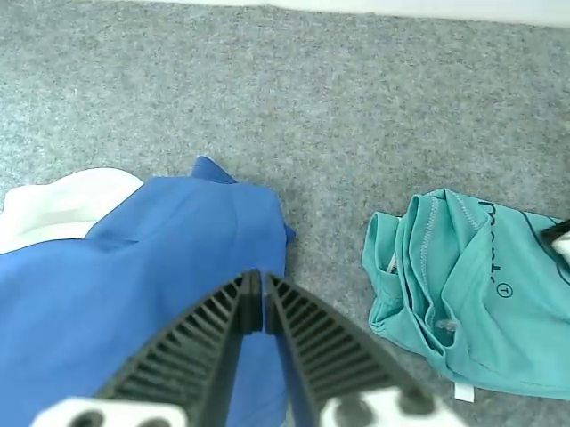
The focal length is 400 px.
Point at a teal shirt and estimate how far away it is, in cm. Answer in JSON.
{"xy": [474, 298], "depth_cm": 29.6}
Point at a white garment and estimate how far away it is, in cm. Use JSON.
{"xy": [60, 209], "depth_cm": 31.3}
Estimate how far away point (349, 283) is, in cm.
33.4
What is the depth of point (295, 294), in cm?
11.8
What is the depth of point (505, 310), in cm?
30.2
